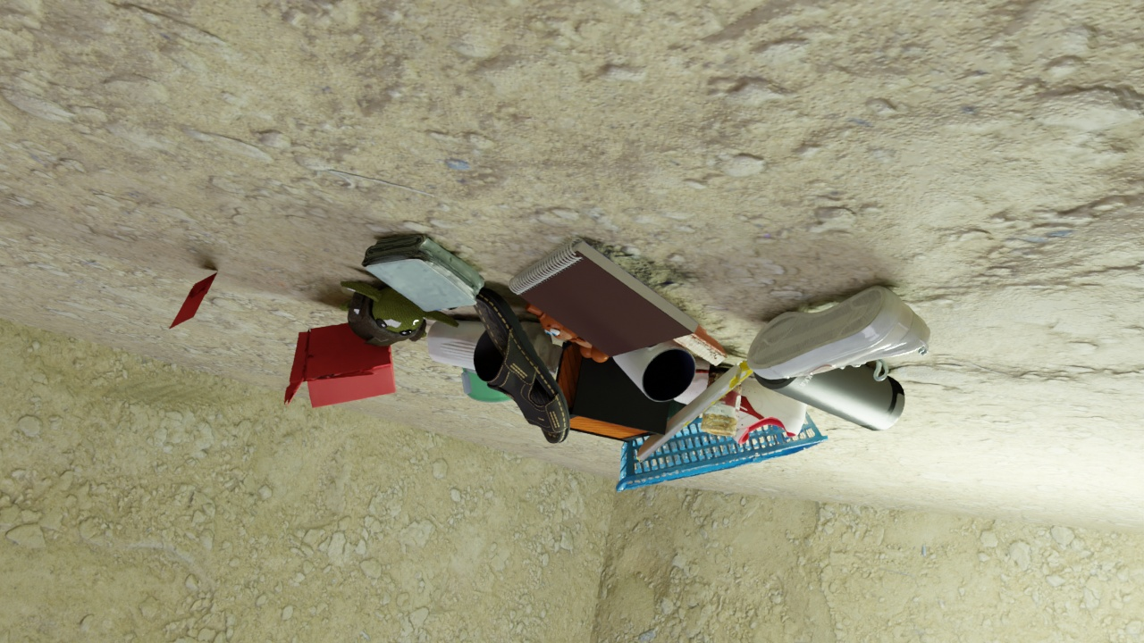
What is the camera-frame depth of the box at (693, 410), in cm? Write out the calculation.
Opposite edges: (636, 457), (747, 366)
Actual size parallel to the image plane ≈ 21.4 cm
Apparent size = √((747 − 636)² + (457 − 366)²) = 144 px
Focal length ≈ 820 px
Depth = focal length × actual size ÷ apparent size = 820 × 21.4 ÷ 144 = 121.9 cm
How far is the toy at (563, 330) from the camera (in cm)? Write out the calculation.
Opposite edges: (526, 309), (606, 361)
Actual size parallel to the image plane ≈ 13.1 cm
Apparent size = √((606 − 526)² + (361 − 309)²) = 95 px
Depth = focal length × actual size ÷ apparent size = 820 × 13.1 ÷ 95 = 113.1 cm
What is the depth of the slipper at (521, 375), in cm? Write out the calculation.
Opposite edges: (476, 296), (565, 439)
Actual size parallel to the image plane ≈ 23.7 cm
Apparent size = √((565 − 476)² + (439 − 296)²) = 168 px
Depth = focal length × actual size ÷ apparent size = 820 × 23.7 ÷ 168 = 115.7 cm
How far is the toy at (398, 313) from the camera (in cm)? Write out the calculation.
Opposite edges: (341, 282), (458, 325)
Actual size parallel to the image plane ≈ 18.6 cm
Apparent size = √((458 − 341)² + (325 − 282)²) = 125 px
Depth = focal length × actual size ÷ apparent size = 820 × 18.6 ÷ 125 = 122.0 cm
